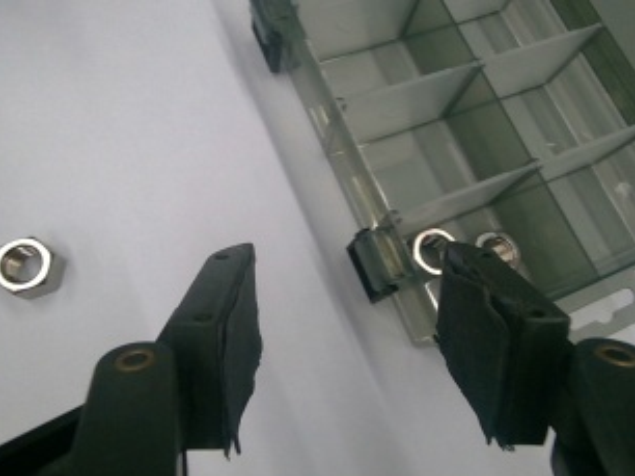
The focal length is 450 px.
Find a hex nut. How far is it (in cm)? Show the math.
Position in the image: (28, 265)
Edges: (1, 249), (54, 289)
Size in pixels = sqrt((54 - 1)^2 + (289 - 249)^2) = 66 px
Actual size: about 2.4 cm
Depth = focal length * actual size / size in pixels = 450 * 2.4 / 66 = 16.4 cm
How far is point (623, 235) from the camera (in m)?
0.213
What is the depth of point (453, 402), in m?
0.185
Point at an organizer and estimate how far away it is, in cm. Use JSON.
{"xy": [492, 111], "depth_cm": 18.4}
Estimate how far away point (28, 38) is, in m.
0.207
